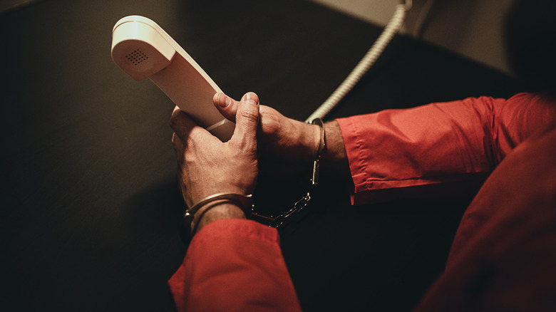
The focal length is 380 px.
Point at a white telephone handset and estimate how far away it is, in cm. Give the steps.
Location: (168, 70)
Opposite edges: (117, 22), (232, 133)
Size in pixels = √((232 - 117)² + (133 - 22)²) = 160 px
Physical size ≈ 17.0 cm
Distance = focal length · physical size / size in pixels = 380 · 17.0 / 160 = 40.4 cm
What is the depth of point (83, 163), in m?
0.476
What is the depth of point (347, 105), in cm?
60.1
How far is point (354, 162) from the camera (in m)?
0.465
